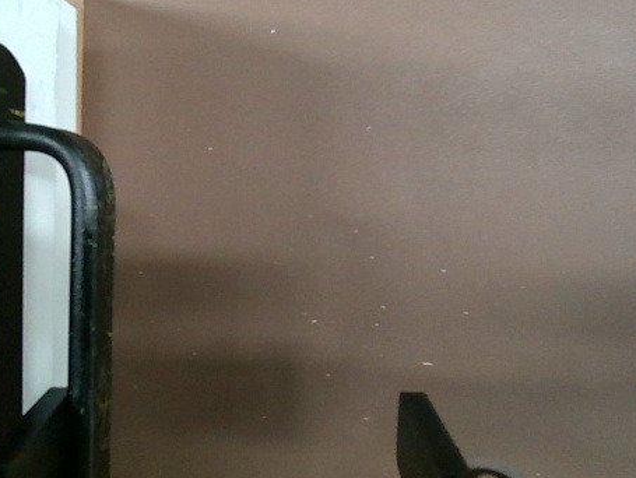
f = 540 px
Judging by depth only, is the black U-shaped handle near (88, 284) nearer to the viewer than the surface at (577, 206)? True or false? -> true
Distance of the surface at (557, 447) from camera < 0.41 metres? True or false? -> true
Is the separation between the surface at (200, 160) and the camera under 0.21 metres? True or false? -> false
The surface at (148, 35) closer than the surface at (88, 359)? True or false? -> false
